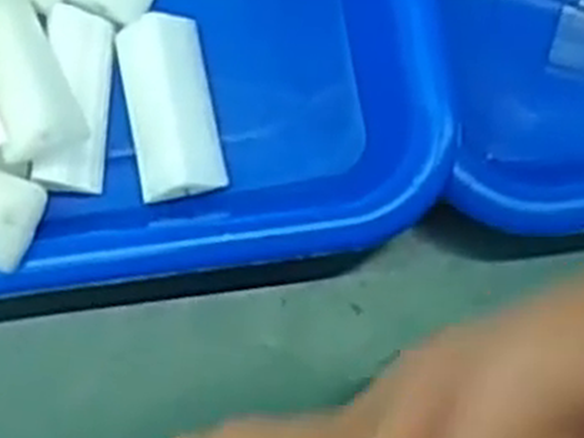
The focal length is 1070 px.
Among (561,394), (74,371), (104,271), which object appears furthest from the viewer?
(74,371)

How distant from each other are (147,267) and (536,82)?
0.116 m

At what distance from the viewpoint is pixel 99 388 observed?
274mm

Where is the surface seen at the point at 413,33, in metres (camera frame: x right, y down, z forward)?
(0.029, -0.045, 0.259)

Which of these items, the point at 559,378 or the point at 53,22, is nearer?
the point at 559,378

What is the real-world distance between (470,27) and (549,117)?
0.031 metres

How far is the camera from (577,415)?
0.477 feet

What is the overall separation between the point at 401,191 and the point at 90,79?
83 mm

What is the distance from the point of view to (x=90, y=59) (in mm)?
268

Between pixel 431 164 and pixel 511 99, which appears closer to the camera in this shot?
pixel 431 164

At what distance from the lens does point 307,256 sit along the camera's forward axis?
0.824 ft

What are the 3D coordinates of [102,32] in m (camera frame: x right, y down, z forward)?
(-0.049, -0.048, 0.271)

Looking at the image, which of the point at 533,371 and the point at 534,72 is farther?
the point at 534,72

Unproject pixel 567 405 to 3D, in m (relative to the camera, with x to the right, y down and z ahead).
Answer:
(0.036, 0.024, 0.146)

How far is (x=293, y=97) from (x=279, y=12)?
24 mm

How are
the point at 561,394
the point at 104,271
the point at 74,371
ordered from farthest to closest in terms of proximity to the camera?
the point at 74,371
the point at 104,271
the point at 561,394

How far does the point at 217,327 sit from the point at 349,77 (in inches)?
2.89

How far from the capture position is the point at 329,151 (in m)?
0.279

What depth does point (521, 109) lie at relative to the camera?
0.288 m

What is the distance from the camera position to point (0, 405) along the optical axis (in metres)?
0.271

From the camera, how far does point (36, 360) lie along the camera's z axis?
27.3 centimetres

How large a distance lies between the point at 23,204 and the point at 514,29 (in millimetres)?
139

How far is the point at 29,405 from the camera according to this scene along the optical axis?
0.890 feet
